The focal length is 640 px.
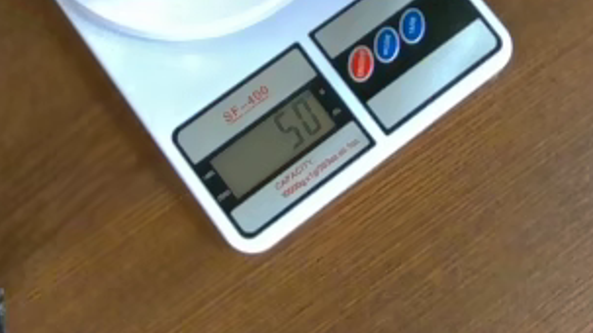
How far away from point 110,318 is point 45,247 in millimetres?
43

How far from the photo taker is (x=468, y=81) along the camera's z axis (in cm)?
27.5

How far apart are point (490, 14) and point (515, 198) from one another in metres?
0.082

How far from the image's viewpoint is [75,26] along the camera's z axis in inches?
12.00

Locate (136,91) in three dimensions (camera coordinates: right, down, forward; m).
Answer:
(-0.069, -0.033, 0.273)

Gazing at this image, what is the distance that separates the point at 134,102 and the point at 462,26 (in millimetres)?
148

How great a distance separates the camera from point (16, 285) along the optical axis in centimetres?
28.2

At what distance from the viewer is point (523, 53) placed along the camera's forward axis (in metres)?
0.292

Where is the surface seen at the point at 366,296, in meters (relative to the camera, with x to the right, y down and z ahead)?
(0.030, 0.054, 0.274)

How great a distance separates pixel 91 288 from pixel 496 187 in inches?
7.14

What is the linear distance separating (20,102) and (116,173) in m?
0.059

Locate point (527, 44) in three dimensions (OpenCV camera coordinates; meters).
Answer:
(0.109, -0.058, 0.293)

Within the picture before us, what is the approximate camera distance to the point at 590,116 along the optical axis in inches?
11.20

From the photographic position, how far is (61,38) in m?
0.305

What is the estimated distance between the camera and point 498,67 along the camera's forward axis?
0.276 meters

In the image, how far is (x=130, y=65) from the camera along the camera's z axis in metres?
0.275

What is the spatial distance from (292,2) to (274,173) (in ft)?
0.248

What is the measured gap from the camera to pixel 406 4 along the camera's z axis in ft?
0.911
